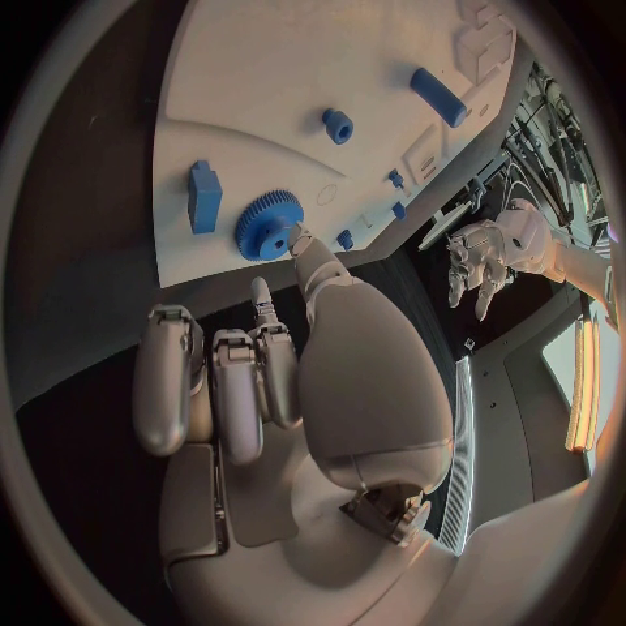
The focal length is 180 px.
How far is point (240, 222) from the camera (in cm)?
11.8
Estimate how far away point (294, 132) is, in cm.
7.4
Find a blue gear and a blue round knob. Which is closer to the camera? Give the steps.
Blue gear: at (264, 228), depth ≈ 12.2 cm
Blue round knob: at (339, 127), depth ≈ 6.8 cm
Depths: 6.8 < 12.2
Answer: blue round knob
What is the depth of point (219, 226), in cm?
11.2
